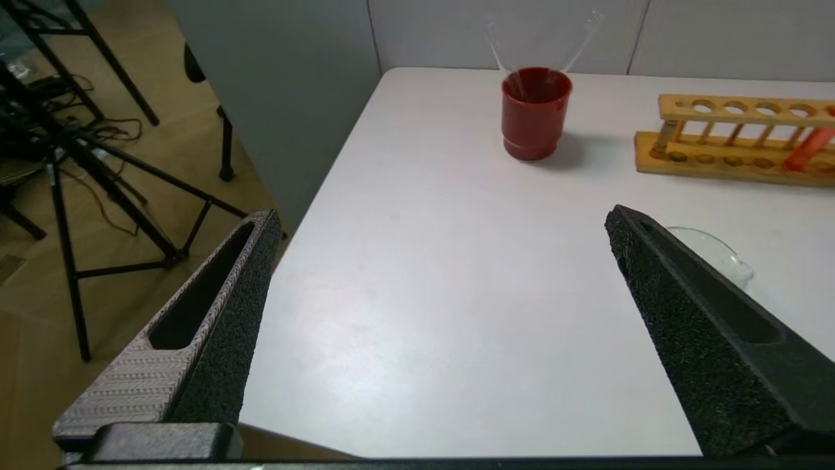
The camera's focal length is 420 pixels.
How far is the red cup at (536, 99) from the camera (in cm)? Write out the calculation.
Physical size ≈ 11.4 cm
Opposite edges: (536, 159), (537, 67)
Size in pixels = sqrt((537 - 536)^2 + (159 - 67)^2) = 92 px
Distance = focal length * physical size / size in pixels = 420 * 11.4 / 92 = 52.0 cm
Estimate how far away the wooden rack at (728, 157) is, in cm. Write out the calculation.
Physical size ≈ 9.5 cm
Opposite edges: (734, 179), (737, 96)
Size in pixels = sqrt((737 - 734)^2 + (179 - 96)^2) = 83 px
Distance = focal length * physical size / size in pixels = 420 * 9.5 / 83 = 48.1 cm
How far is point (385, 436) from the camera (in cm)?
36.0
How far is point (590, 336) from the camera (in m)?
0.390
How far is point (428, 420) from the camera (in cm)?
36.4
